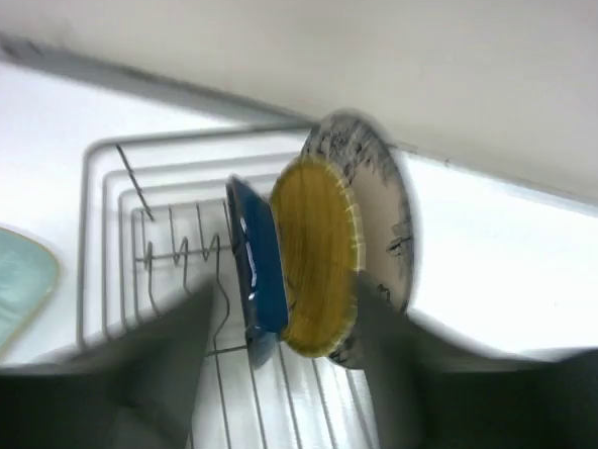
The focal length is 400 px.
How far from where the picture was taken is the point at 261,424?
1.187 ft

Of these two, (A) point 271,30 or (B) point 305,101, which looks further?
(B) point 305,101

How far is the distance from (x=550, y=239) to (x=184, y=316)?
55.3 centimetres

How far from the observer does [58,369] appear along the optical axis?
0.205 ft

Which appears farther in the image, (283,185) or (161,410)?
(283,185)

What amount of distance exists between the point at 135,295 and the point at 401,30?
408mm

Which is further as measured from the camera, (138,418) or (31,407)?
(138,418)

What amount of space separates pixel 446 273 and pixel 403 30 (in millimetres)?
284

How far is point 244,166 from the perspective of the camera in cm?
51.1

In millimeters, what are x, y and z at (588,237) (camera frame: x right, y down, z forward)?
(391, 17, 534)

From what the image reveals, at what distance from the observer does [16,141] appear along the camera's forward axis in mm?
481

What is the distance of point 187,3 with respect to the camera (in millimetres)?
478

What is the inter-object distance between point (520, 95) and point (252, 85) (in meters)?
0.345

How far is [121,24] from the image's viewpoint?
1.712 feet

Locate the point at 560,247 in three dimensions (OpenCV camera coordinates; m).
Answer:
(0.341, 0.030, 0.517)

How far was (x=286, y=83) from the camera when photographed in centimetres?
54.2

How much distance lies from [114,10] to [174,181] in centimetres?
23.6

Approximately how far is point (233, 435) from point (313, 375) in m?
0.091

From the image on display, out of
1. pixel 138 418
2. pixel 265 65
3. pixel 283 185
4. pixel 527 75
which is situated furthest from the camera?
pixel 265 65

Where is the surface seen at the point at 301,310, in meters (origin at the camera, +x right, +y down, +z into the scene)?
(0.002, 0.074, 0.341)

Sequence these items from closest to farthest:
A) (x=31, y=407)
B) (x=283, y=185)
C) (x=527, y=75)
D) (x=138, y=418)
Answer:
1. (x=31, y=407)
2. (x=138, y=418)
3. (x=283, y=185)
4. (x=527, y=75)

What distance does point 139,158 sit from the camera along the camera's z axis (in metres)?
0.493

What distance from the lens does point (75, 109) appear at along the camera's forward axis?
0.519 metres
